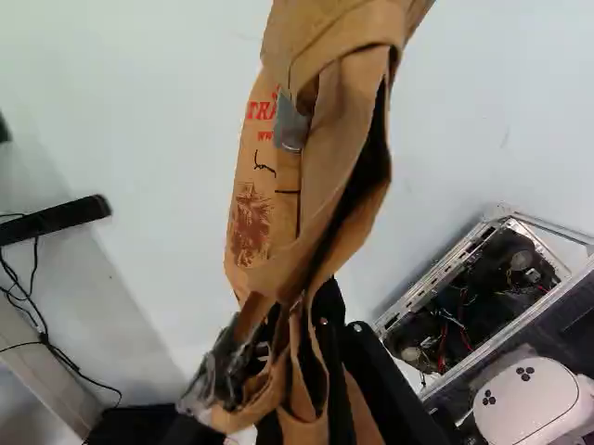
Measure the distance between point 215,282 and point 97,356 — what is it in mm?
655

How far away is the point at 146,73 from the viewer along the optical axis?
0.527 meters

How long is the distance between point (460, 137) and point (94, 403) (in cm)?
174.0

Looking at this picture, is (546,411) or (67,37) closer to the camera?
(546,411)

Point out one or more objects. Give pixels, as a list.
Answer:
- bag (255, 198)

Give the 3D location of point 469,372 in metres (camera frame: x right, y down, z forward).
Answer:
(0.310, 0.265, 0.407)

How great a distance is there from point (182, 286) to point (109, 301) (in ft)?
0.941

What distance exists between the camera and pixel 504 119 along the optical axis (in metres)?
0.541

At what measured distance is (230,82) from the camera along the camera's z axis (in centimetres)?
52.9

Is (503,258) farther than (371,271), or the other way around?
(371,271)

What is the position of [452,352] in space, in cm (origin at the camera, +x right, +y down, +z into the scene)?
(40.4, 33.0, 59.4)

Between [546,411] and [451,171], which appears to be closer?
[546,411]

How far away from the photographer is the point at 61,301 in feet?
2.564

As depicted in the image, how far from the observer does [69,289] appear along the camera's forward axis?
29.98 inches

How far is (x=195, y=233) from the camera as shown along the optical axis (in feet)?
2.200

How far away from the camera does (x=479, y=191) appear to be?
0.604 metres

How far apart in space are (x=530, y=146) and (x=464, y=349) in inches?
21.75

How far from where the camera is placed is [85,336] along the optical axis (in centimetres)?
84.0
